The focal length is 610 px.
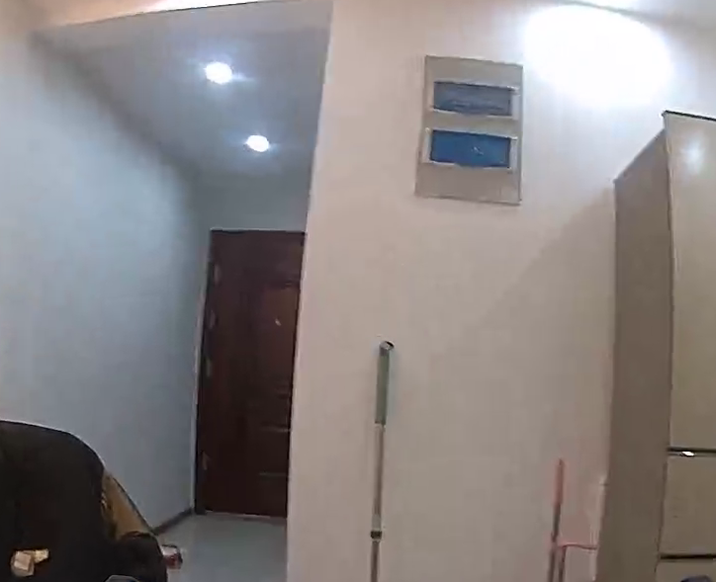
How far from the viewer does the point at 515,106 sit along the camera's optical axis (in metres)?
1.862

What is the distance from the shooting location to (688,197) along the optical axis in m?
1.275

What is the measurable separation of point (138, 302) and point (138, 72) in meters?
1.382

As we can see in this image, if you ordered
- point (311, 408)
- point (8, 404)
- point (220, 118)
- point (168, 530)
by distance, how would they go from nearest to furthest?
point (311, 408) < point (8, 404) < point (220, 118) < point (168, 530)

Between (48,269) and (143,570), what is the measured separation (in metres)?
1.646

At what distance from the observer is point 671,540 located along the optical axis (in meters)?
1.151

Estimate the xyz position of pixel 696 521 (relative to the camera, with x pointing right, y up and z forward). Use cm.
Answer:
(76.9, -49.9, 115.0)

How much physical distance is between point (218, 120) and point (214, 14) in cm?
119.1

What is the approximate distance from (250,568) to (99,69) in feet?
8.914

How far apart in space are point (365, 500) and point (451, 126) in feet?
3.858

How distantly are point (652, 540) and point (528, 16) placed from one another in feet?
5.637

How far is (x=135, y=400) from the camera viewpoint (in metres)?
3.426

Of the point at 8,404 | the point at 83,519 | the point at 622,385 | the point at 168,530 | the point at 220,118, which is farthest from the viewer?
the point at 168,530

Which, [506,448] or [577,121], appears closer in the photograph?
[506,448]

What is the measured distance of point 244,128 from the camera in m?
3.408

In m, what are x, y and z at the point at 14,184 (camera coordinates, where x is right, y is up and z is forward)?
(-1.382, 0.486, 2.160)

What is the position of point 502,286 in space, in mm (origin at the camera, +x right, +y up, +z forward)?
(427, 20, 1771)

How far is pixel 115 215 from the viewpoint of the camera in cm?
311.6

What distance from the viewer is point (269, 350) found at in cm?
439.1

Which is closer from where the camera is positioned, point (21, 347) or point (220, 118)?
point (21, 347)

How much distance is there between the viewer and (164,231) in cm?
380.6

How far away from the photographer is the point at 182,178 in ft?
13.266

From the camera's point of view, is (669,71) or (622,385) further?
(669,71)
